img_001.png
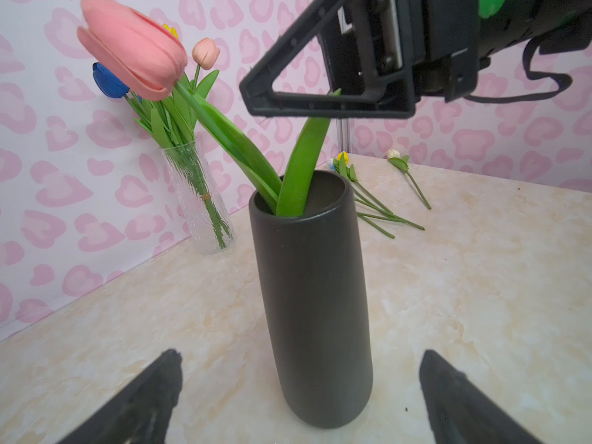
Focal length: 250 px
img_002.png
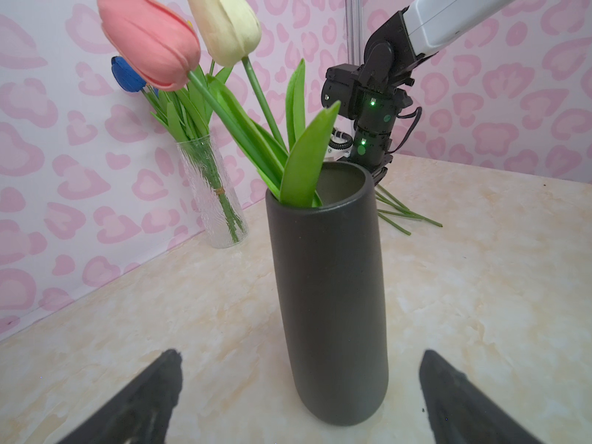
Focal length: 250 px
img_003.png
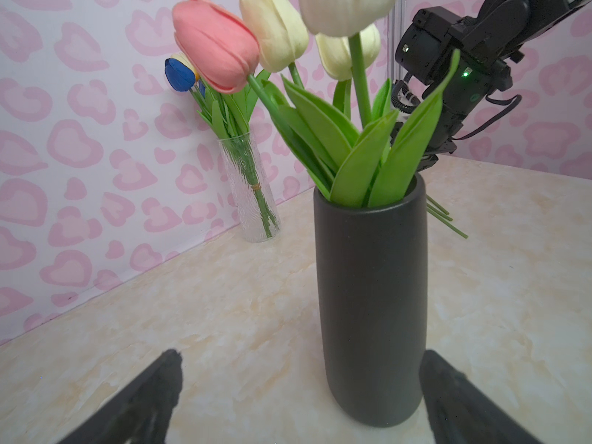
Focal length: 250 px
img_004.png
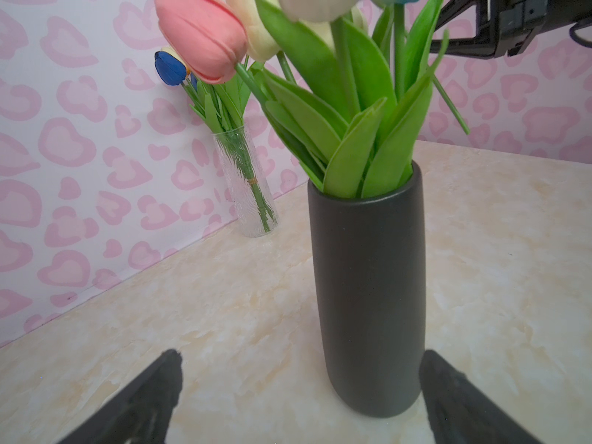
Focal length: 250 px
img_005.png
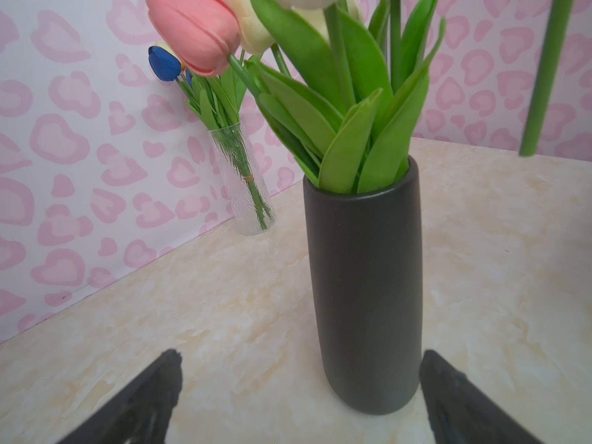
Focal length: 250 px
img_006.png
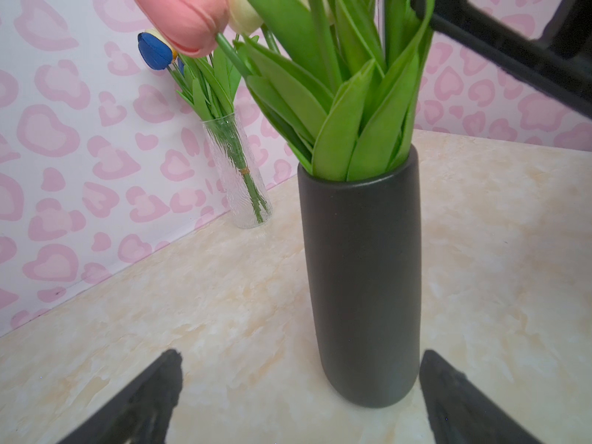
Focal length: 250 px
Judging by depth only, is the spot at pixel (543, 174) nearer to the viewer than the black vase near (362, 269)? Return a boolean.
False
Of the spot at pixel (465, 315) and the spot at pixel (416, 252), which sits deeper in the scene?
spot at pixel (465, 315)
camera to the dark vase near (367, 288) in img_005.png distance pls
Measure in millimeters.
152
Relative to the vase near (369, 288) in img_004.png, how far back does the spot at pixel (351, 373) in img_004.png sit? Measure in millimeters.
48
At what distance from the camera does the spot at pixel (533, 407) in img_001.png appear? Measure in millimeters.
223
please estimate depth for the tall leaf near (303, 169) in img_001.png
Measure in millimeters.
147
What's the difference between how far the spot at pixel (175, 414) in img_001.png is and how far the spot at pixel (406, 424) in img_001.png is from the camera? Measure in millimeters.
41
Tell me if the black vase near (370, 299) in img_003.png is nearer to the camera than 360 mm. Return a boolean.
True
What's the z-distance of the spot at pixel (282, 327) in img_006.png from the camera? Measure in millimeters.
314
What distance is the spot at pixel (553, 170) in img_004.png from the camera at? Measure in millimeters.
471
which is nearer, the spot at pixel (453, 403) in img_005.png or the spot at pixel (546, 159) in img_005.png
spot at pixel (453, 403) in img_005.png
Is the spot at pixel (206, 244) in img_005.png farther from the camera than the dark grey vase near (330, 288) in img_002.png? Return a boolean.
True
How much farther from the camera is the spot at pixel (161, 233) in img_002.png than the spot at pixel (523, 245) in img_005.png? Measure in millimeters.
202
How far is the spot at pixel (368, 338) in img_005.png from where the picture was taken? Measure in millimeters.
174
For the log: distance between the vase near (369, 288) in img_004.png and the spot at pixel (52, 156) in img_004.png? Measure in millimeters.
529
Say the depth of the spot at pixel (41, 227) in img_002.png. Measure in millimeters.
420
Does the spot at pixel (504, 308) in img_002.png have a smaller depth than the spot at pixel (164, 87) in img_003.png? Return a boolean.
True
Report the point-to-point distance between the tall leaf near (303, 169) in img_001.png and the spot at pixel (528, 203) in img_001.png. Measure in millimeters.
534
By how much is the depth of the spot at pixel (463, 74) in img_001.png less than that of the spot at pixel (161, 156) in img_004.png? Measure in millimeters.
384
